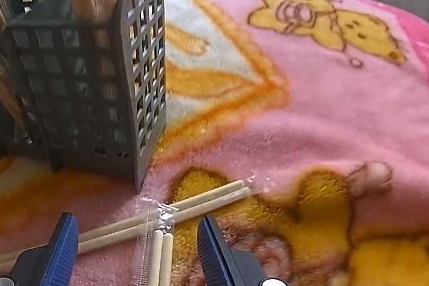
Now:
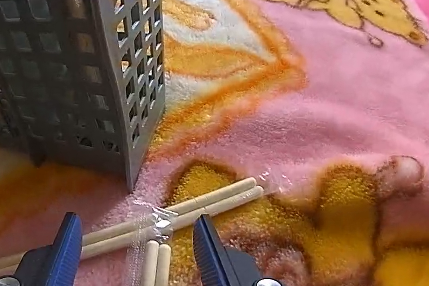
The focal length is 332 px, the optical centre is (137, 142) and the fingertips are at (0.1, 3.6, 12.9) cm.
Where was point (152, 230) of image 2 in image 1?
[158, 222]
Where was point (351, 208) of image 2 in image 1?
[326, 204]
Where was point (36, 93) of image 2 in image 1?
[62, 108]
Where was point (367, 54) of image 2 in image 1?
[347, 74]
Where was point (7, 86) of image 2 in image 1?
[35, 101]
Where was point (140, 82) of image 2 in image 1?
[147, 100]
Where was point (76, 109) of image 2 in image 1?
[94, 122]
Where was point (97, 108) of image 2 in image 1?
[112, 121]
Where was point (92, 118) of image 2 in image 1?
[108, 129]
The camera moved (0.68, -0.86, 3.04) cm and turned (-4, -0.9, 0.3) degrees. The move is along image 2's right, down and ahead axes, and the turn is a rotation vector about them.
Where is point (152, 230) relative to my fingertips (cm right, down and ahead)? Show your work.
In image 1: (158, 222)
Lens distortion: small
With the camera's turn undone = (158, 222) rotated by (4, 0.9, -0.3) degrees = (163, 198)
Shift in y = 198 - 230 = -32 px
Pixels from centre = 198 - 142 = 56 px
Depth = (focal length * move down - pixels from centre * move ahead) / shift = (332 * (-0.86) - 56 * 3.04) / (-32) = (-285.52 - 170.24) / (-32) = -455.76 / (-32) = 14.2 cm
Right of the camera = (x - centre x) * depth / focal length = (152 - 137) * 14.2 / 332 = 0.6 cm
Down from the camera = (y - centre y) * depth / focal length = (230 - 142) * 14.2 / 332 = 3.8 cm
Offset = (right, down, depth) - fingertips = (0.6, 3.8, 14.2) - (0.1, 3.6, 12.9) = (0.5, 0.2, 1.3) cm
Is that point where the fingertips would close? maybe
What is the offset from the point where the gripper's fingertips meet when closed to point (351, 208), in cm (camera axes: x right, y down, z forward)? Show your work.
In image 1: (326, 204)
Lens distortion: significant, but it mostly cancels in the depth
With the camera's turn undone = (326, 204) rotated by (4, 0.9, -0.3) degrees = (331, 180)
Shift in y = 180 - 208 = -28 px
Pixels from centre = 180 - 142 = 38 px
Depth = (focal length * move down - pixels from centre * move ahead) / shift = (332 * (-0.86) - 38 * 3.04) / (-28) = (-285.52 - 115.52) / (-28) = -401.04 / (-28) = 14.3 cm
Right of the camera ≈ 11.0 cm
Down from the camera ≈ 3.4 cm
Offset = (right, down, depth) - fingertips = (11.0, 3.4, 14.3) - (0.1, 3.6, 12.9) = (10.9, -0.2, 1.4) cm
Is that point where the fingertips would close? no
